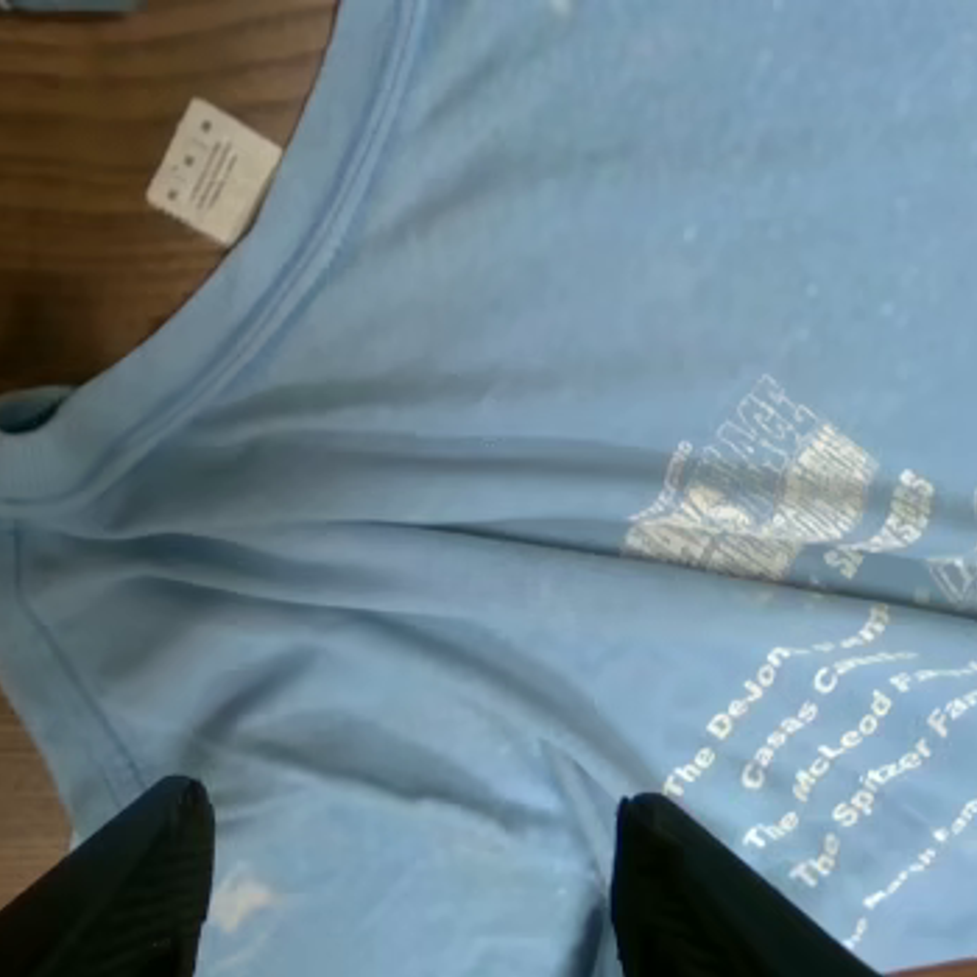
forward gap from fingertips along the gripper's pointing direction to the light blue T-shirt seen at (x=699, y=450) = 166 mm
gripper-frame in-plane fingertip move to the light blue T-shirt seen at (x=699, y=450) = 79 mm to the right / 27 mm down
